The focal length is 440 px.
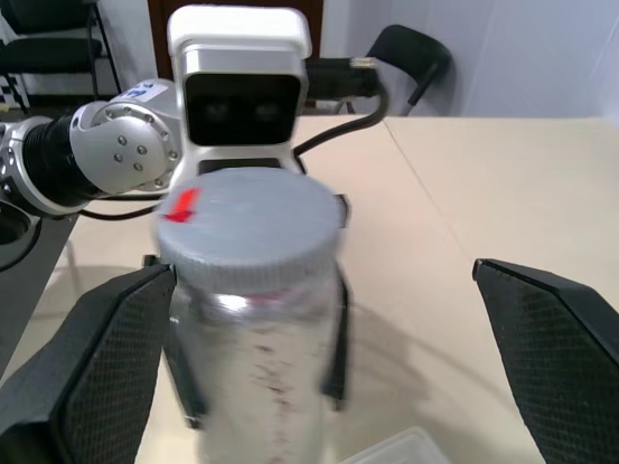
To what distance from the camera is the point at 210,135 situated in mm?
166

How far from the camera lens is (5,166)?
26.8 cm

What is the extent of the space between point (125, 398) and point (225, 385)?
0.165 ft

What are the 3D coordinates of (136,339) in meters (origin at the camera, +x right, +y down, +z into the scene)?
(-0.031, 0.019, 0.076)

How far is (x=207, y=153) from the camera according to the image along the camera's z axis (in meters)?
0.174

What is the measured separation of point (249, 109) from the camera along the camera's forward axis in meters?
0.156

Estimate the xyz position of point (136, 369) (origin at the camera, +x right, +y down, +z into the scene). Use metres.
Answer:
(-0.030, 0.024, 0.075)

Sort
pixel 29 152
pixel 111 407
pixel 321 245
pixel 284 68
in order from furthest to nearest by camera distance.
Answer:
pixel 29 152 > pixel 284 68 > pixel 321 245 > pixel 111 407

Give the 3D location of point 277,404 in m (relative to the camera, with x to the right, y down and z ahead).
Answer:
(-0.009, 0.049, 0.122)

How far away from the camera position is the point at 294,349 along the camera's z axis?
11.4 cm

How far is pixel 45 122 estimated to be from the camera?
28.0cm

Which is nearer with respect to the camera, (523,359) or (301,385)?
(523,359)

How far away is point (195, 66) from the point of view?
0.455 ft

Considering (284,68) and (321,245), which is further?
(284,68)

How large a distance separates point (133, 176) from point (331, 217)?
0.189 meters

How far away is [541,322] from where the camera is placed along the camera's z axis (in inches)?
3.09

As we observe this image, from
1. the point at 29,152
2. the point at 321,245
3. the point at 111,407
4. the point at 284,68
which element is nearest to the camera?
the point at 111,407

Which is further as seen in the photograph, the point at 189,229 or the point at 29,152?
the point at 29,152

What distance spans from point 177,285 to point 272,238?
2.6 cm

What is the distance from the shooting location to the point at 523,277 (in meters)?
0.086

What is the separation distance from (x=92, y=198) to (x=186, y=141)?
5.96 inches

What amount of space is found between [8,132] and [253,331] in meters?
0.261

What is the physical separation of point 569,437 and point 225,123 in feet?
0.450
